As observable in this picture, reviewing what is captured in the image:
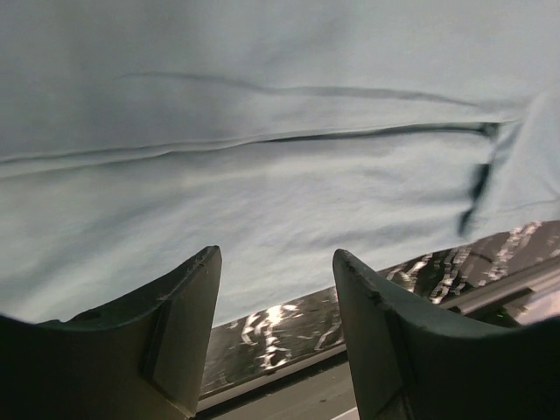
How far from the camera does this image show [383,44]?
0.178m

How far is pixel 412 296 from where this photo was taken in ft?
0.304

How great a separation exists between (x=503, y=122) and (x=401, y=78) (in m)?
0.125

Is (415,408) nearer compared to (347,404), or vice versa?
(415,408)

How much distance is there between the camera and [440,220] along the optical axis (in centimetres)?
30.0

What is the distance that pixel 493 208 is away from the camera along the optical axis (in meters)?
0.311

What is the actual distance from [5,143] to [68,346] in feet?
0.413

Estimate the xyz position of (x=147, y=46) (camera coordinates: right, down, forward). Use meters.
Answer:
(-0.054, -0.068, 0.137)

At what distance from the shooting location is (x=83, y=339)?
4.9 cm

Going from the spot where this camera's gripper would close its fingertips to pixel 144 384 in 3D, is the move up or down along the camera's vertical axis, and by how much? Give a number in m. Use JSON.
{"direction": "down", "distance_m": 0.017}

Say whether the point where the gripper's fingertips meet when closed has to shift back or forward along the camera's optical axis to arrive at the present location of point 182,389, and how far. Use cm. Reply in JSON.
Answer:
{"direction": "back", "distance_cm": 5.3}

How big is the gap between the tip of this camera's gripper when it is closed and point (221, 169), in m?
0.059

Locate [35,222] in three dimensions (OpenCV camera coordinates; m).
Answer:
(-0.112, 0.004, 0.153)

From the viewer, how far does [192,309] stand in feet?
0.347

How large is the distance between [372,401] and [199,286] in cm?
6.2

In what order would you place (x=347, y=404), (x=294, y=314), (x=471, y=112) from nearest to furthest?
(x=471, y=112)
(x=294, y=314)
(x=347, y=404)

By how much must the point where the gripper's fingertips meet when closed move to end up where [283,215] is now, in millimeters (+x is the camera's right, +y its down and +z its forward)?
(3, -18, 63)

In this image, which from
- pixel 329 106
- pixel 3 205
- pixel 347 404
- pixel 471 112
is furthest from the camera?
pixel 347 404

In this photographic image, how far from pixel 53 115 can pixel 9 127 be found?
1.6 centimetres

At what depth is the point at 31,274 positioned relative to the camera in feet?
0.541

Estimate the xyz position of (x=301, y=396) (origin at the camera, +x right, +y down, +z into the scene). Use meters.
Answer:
(0.022, 0.199, 0.368)

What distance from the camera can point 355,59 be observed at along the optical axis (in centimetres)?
17.6

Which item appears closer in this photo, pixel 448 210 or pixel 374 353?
pixel 374 353

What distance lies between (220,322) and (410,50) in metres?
0.209

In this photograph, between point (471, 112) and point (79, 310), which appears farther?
point (471, 112)

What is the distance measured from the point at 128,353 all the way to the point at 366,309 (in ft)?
0.208

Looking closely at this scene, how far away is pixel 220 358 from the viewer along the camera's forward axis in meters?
0.270
